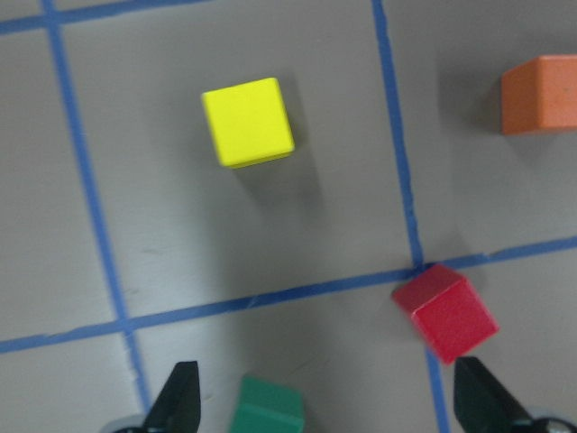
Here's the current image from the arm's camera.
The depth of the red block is 29.3 cm.
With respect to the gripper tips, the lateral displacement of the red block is 9.3 cm to the right.
